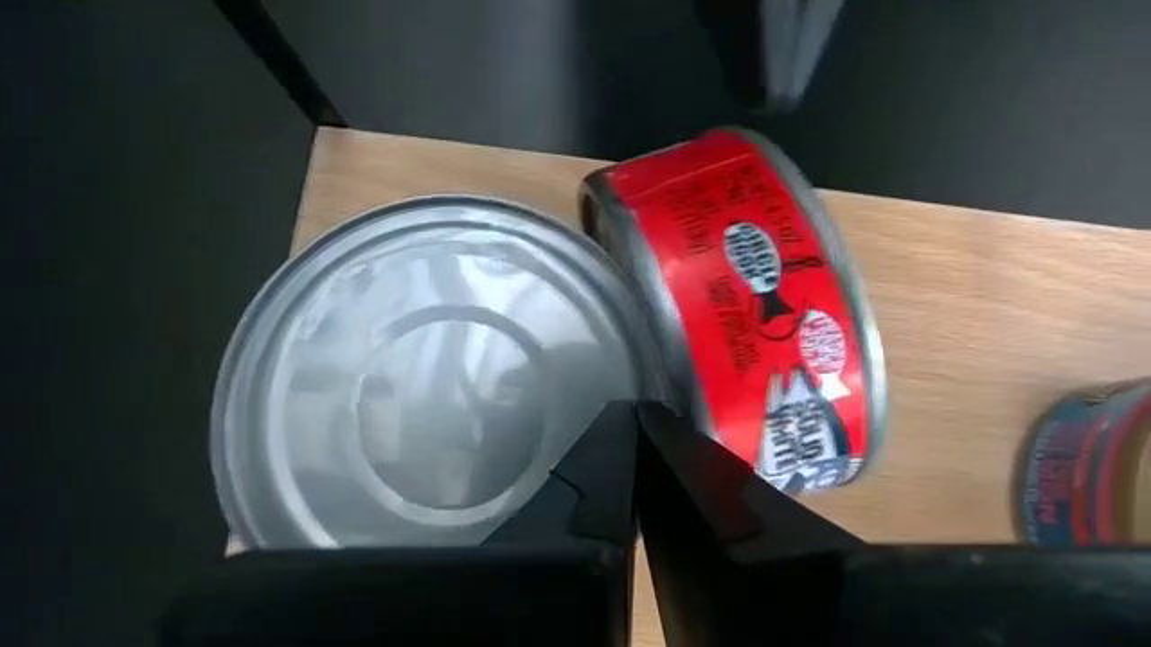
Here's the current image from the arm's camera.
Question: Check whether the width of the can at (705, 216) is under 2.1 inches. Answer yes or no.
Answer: Yes

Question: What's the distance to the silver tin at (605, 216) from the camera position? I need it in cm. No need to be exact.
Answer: Roughly 11 centimetres.

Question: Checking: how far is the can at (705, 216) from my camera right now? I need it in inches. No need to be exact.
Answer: Maybe 4 inches.

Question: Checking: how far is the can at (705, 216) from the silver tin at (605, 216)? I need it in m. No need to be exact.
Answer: Best guess: 0.02 metres.

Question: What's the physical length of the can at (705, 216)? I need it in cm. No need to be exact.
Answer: I make the can at (705, 216) about 7 centimetres.

